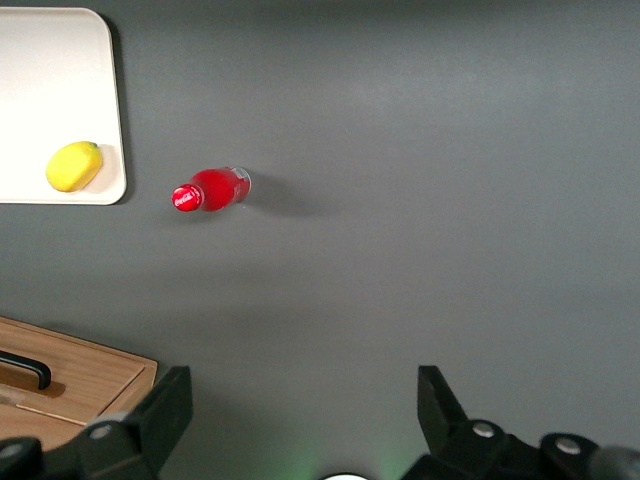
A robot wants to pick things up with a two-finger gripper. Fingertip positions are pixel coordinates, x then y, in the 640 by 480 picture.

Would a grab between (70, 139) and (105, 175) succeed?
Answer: Yes

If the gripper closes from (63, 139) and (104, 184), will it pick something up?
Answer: Yes

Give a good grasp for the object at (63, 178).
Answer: [[73, 194], [85, 135]]

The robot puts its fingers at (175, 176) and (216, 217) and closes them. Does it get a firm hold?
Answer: Yes

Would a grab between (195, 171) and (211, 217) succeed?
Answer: Yes

